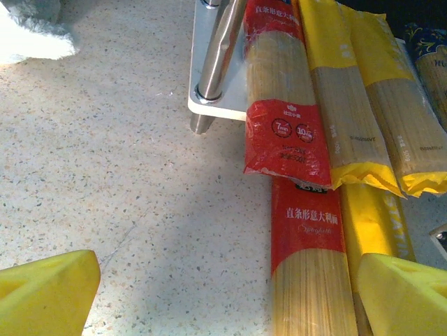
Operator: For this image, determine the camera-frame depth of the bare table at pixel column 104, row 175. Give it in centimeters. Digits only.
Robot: 29.0
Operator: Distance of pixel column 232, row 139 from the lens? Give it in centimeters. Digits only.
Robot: 35.2
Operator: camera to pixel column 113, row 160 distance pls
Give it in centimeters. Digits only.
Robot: 30.0
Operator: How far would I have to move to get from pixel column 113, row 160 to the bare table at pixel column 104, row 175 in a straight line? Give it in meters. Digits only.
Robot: 0.020
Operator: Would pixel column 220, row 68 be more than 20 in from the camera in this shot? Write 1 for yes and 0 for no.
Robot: 0
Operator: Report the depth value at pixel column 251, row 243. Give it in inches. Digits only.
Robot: 11.7
